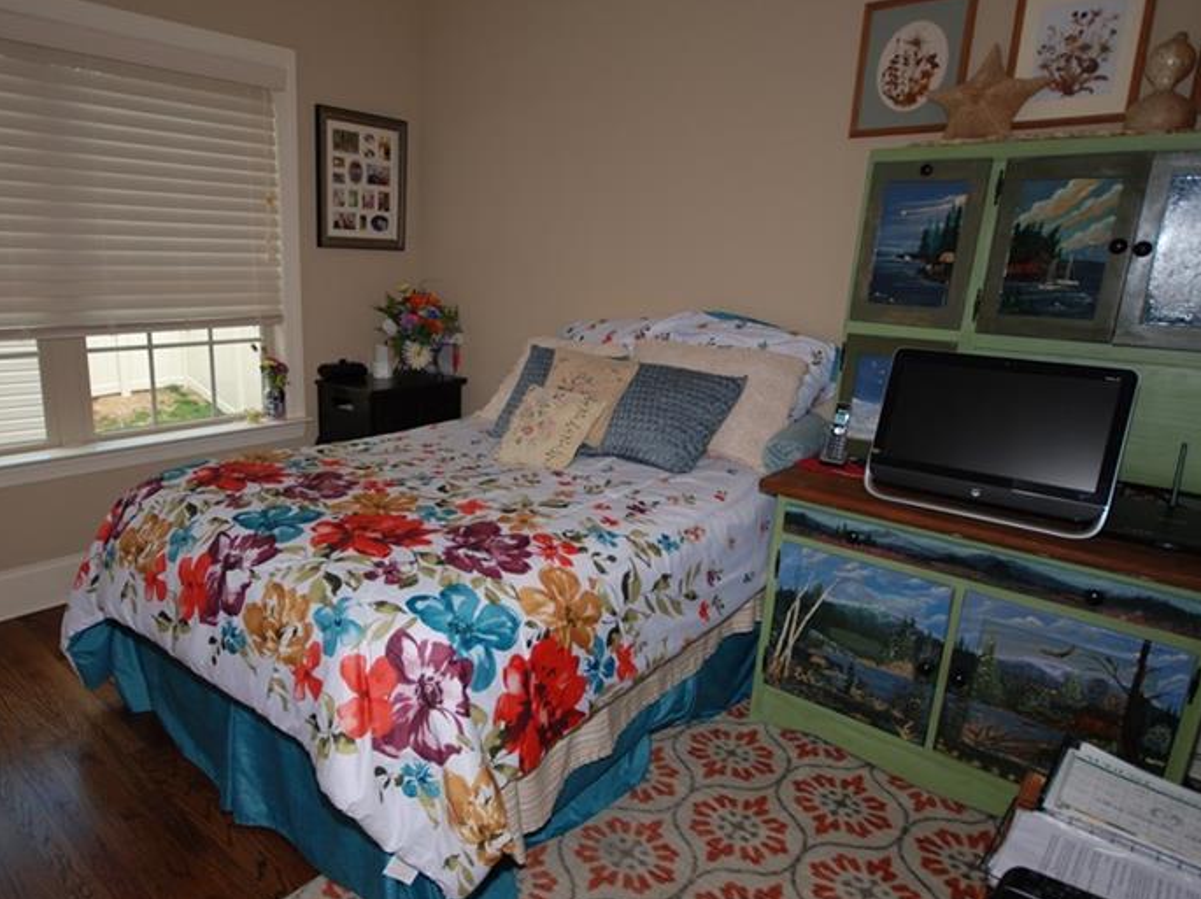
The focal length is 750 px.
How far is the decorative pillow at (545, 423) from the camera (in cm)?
255.3
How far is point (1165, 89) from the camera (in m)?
1.86
